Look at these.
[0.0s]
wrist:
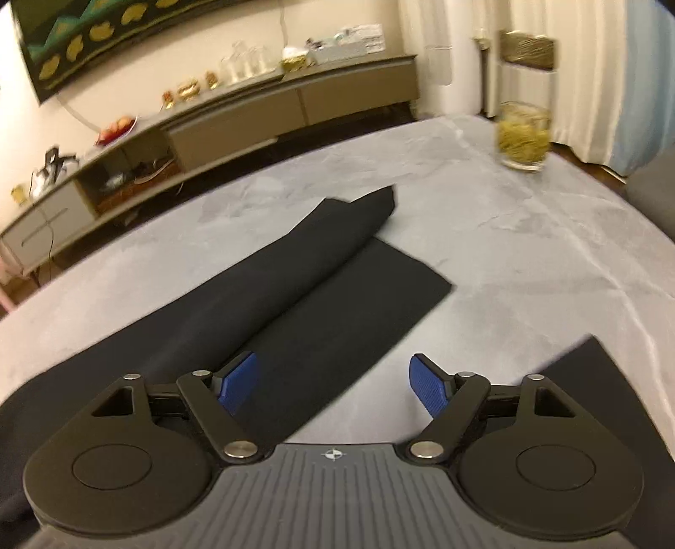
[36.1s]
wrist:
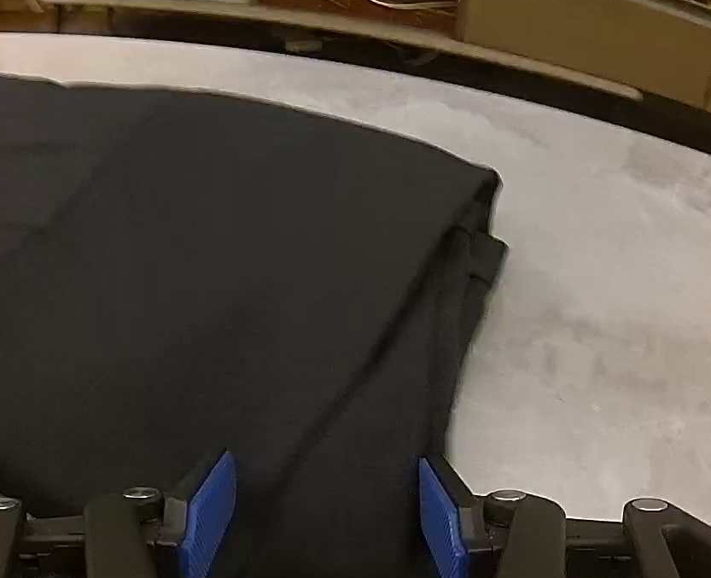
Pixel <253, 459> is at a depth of 13.6 cm.
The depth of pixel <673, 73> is 119.5 cm.
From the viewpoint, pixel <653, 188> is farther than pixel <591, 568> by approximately 24.9 cm.
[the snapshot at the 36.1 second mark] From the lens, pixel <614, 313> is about 24.6 cm away.
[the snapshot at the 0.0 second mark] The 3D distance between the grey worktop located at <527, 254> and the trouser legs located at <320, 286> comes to 17.1 cm.
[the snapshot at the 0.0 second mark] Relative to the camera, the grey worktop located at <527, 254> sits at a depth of 22.0 cm.
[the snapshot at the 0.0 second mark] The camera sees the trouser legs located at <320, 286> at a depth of 23.7 cm.
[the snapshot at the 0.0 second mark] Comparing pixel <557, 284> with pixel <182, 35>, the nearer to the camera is pixel <557, 284>.
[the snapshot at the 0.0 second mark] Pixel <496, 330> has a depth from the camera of 18.4 cm.
